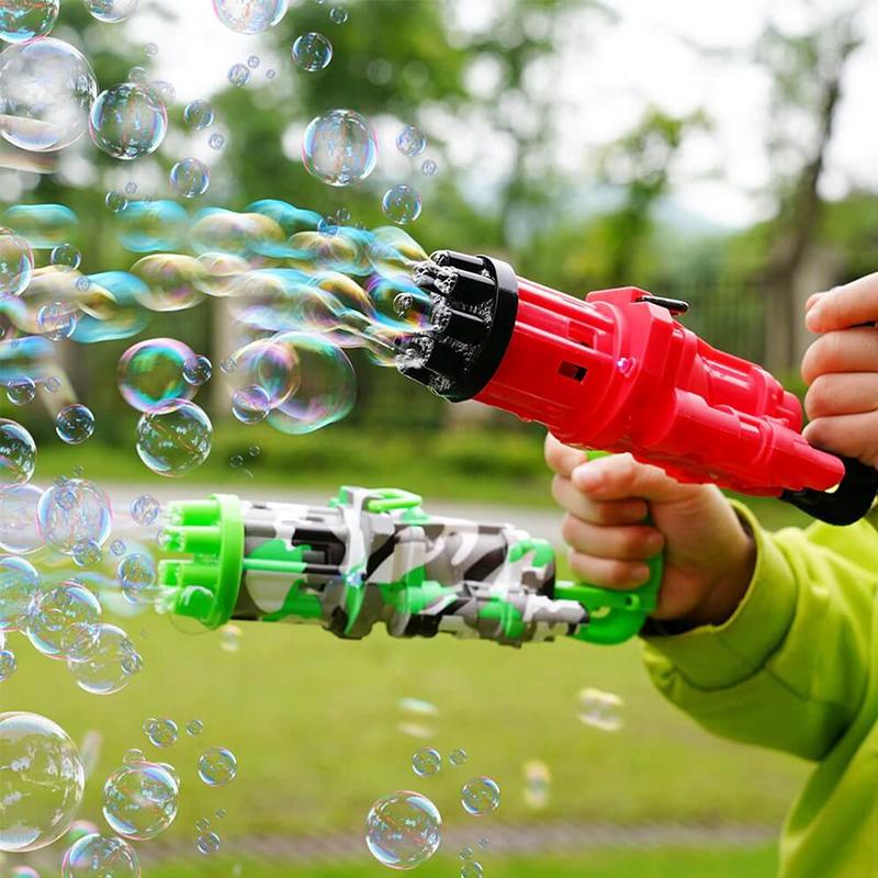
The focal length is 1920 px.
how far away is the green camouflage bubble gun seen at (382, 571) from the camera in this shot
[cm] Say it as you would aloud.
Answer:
Eighty-nine centimetres.
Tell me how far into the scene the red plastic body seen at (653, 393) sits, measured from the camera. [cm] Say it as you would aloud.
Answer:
Eighty-one centimetres.
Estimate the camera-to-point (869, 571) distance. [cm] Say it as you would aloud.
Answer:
One hundred six centimetres.
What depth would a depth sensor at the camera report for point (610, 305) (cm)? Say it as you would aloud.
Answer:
Eighty-three centimetres.
